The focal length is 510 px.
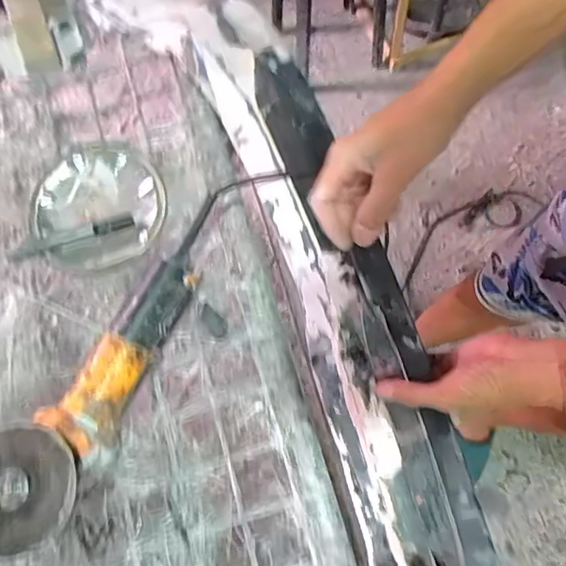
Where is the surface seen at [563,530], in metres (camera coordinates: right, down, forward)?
(0.610, 0.538, 1.110)

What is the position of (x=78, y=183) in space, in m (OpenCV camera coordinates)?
(-0.233, -0.114, 0.582)

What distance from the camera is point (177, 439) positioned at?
510 millimetres

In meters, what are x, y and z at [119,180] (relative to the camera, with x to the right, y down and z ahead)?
(-0.187, -0.117, 0.585)

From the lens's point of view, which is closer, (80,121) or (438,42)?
(80,121)

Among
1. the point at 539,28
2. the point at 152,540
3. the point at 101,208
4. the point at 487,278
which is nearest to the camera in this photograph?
the point at 539,28

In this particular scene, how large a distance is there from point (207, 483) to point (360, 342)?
20.6 cm

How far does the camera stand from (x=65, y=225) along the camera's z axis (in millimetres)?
580

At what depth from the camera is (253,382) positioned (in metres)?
0.515

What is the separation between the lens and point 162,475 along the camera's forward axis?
0.499 m

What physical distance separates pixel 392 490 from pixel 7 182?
54.0cm

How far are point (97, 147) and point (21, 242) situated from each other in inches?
5.38

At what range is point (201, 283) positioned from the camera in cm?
54.5

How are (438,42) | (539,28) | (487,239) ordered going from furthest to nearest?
(438,42)
(487,239)
(539,28)

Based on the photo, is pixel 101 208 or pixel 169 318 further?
pixel 101 208

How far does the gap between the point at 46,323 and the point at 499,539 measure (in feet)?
3.457

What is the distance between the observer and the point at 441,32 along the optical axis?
155.7cm

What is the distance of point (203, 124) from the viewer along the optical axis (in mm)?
609

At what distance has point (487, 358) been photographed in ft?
1.373

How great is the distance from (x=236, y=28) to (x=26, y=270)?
0.359m

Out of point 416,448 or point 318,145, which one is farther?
point 318,145

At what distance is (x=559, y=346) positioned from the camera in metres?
0.391

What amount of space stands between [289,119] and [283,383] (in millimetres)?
276
